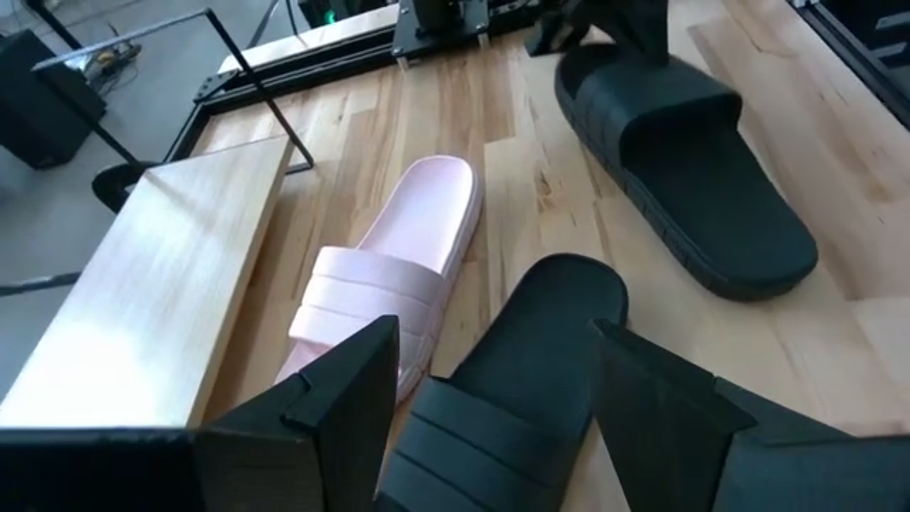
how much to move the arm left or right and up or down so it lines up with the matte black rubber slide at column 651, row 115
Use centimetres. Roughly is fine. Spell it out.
right thirteen centimetres, up four centimetres

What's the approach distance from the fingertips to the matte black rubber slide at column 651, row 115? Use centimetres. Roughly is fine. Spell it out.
twenty-five centimetres

